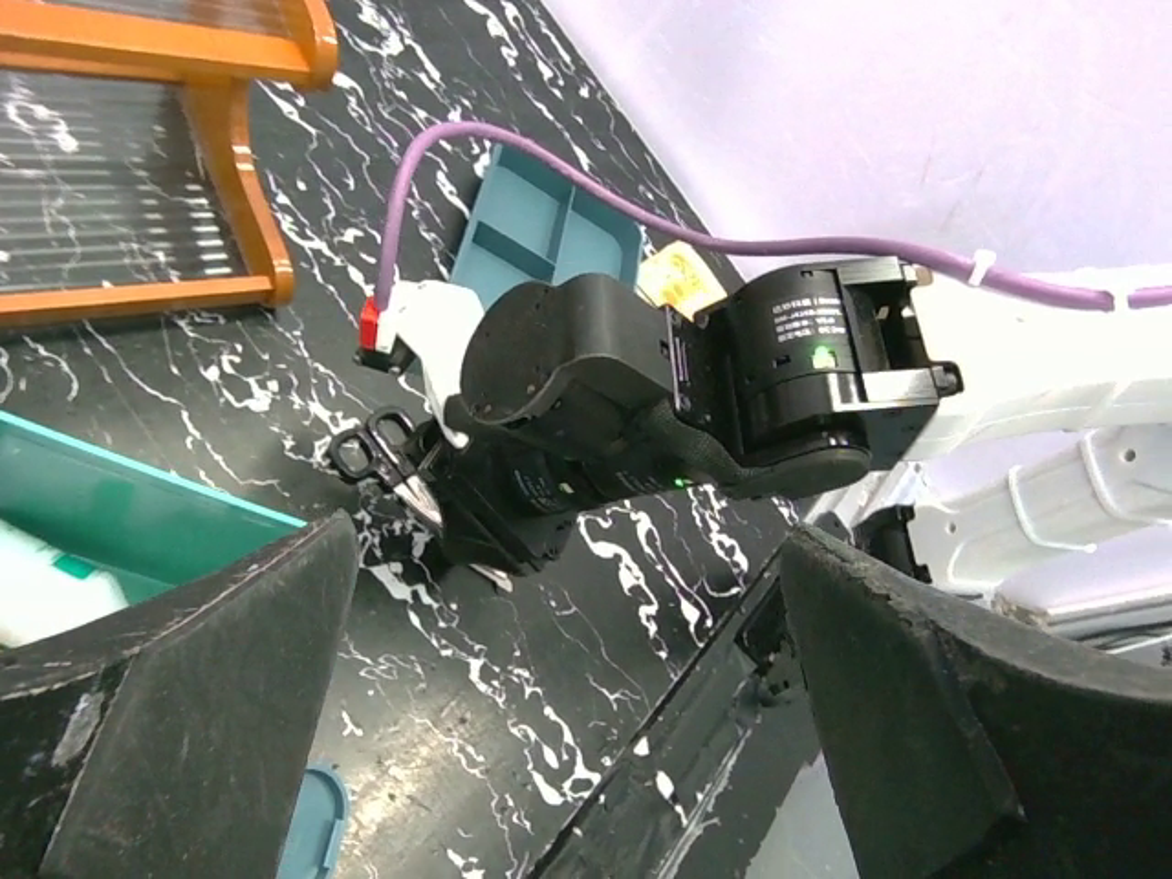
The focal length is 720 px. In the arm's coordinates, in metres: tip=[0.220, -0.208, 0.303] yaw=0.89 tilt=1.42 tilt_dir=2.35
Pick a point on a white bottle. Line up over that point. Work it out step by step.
White bottle: pixel (55, 594)
Spot straight below the gripper: (243, 712)
Gap right in the image ≈ -0.093 m
Gap up in the image ≈ 0.032 m
Image right, in the arm's axes = (cos(yaw), sin(yaw)) = (cos(0.89), sin(0.89)) = (0.629, 0.777)
Image up, in the arm's axes = (-sin(yaw), cos(yaw)) = (-0.777, 0.629)
Move = gap right × image right + gap up × image up = -0.093 × (0.629, 0.777) + 0.032 × (-0.777, 0.629) = (-0.083, -0.052) m
New position = tip + move = (0.220, -0.208) + (-0.083, -0.052) = (0.137, -0.260) m
Length of the move = √((-0.083)² + (-0.052)²) = 0.098 m
Lined up already (within 0.02 m)? 0.098 ≥ 0.02, so no
